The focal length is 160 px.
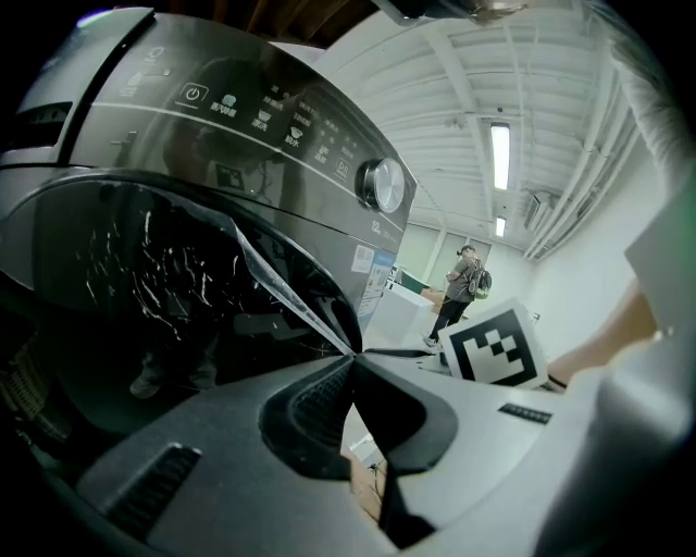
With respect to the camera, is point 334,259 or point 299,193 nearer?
point 299,193

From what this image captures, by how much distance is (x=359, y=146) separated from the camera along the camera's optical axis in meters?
0.145

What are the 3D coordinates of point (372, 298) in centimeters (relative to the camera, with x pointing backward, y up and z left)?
(-26.7, -3.6, -3.5)

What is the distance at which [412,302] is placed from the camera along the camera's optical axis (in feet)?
6.530

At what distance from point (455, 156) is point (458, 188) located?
0.980 metres

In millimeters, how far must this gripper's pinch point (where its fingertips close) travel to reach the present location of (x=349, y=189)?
151

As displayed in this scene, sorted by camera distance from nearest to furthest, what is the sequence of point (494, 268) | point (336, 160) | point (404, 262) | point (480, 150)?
point (336, 160)
point (480, 150)
point (494, 268)
point (404, 262)

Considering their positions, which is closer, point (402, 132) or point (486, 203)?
point (402, 132)

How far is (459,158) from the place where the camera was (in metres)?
1.937

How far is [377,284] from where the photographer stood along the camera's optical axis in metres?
0.264

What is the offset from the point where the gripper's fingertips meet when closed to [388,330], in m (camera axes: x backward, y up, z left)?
(-2.044, -0.678, -0.510)

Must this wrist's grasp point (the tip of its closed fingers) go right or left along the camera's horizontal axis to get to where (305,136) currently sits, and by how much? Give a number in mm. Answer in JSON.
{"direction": "left", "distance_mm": 45}

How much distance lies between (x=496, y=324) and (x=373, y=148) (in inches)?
8.28

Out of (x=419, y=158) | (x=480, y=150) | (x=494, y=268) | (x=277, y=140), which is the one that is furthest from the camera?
(x=494, y=268)

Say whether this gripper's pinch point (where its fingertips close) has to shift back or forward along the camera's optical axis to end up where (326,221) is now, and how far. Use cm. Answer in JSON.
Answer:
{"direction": "forward", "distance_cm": 4.3}

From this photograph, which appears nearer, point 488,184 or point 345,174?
point 345,174

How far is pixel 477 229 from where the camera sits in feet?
12.624

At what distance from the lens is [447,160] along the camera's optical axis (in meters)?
2.140

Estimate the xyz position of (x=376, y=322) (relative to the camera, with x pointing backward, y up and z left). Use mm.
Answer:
(-2266, -651, -368)

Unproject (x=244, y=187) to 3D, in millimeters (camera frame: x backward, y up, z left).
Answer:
(-96, 64, 76)

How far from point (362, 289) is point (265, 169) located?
7.17 inches

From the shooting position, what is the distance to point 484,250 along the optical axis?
161.79 inches

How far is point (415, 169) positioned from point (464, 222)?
225.8 centimetres

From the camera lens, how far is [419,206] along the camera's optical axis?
4.400 metres

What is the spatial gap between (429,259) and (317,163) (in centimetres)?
567.0

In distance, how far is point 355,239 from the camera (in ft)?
0.614

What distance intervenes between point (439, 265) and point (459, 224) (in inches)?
56.44
